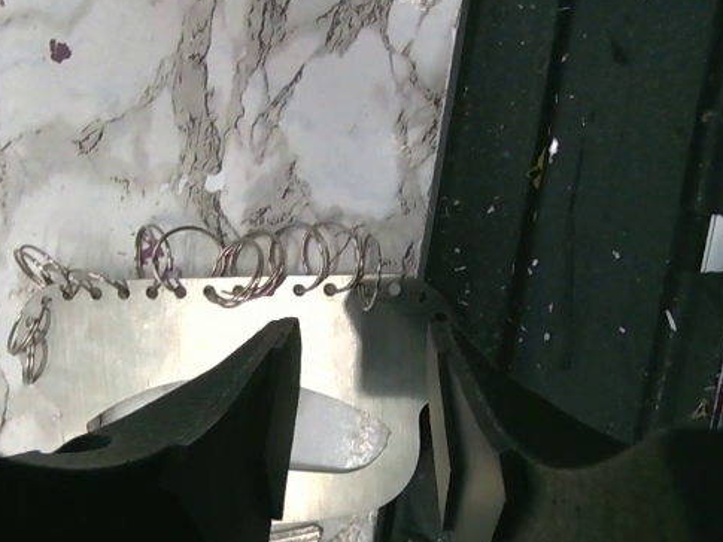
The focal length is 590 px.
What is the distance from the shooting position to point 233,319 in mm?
199

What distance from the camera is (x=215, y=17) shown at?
7.62 inches

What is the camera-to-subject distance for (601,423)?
0.173 meters

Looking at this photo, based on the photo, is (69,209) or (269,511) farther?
(69,209)

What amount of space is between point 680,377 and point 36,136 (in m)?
0.230

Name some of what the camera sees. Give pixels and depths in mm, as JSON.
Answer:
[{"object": "flat metal plate", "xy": [191, 337], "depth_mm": 204}, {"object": "black base rail", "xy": [608, 195], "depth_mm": 168}, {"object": "marble table", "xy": [131, 46], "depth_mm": 202}]

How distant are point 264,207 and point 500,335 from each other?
0.284ft

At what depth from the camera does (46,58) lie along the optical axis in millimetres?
211

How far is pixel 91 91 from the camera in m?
0.207

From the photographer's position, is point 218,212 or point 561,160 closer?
point 561,160

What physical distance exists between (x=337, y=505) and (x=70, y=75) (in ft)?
0.576

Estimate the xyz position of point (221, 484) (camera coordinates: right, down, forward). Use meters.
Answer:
(-0.020, 0.030, 0.083)

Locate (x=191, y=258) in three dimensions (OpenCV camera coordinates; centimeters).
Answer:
(-5.8, -0.4, 20.2)

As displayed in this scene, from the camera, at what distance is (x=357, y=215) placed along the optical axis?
0.611 feet

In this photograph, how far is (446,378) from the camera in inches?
4.73

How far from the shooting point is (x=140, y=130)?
8.00 inches

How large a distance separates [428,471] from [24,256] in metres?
0.165

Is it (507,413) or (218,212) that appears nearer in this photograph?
(507,413)
